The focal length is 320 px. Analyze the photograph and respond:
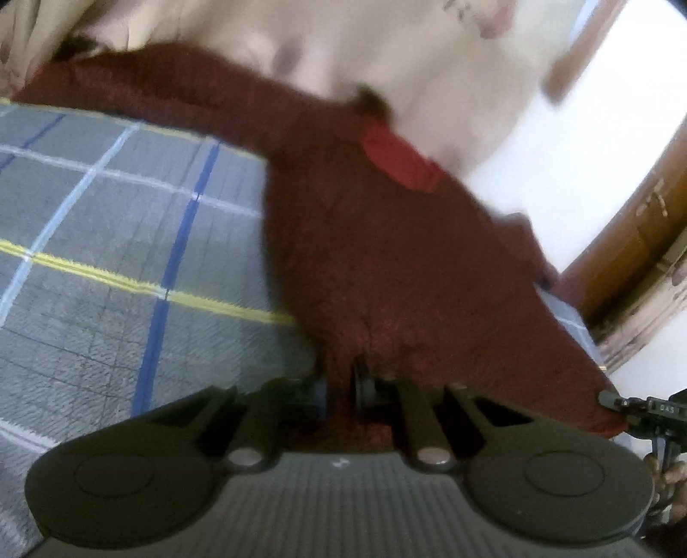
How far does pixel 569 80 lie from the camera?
17.34 inches

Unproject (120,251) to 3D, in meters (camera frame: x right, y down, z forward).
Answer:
(-0.146, -0.020, 0.173)

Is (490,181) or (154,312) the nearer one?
(154,312)

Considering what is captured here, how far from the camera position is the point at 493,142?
1.837ft

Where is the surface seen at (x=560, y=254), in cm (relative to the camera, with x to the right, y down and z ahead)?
(68.1, -8.3, 81.5)

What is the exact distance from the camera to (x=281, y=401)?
85 mm

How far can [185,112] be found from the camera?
303mm

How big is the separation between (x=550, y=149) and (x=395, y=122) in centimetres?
39.7

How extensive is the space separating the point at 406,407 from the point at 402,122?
1.848 ft

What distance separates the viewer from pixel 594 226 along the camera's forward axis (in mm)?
735

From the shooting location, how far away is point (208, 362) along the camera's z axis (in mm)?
161

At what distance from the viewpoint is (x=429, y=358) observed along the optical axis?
0.23m

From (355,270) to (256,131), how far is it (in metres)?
0.23

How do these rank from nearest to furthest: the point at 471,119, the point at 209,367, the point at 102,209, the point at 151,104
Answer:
the point at 209,367 → the point at 102,209 → the point at 151,104 → the point at 471,119

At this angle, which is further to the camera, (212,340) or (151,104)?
(151,104)

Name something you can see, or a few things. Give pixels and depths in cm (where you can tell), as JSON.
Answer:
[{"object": "grey plaid blanket", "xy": [129, 258], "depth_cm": 17.4}, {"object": "maroon sweater", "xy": [387, 258]}]

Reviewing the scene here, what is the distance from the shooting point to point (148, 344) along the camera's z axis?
148mm

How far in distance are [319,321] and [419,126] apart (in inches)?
19.28
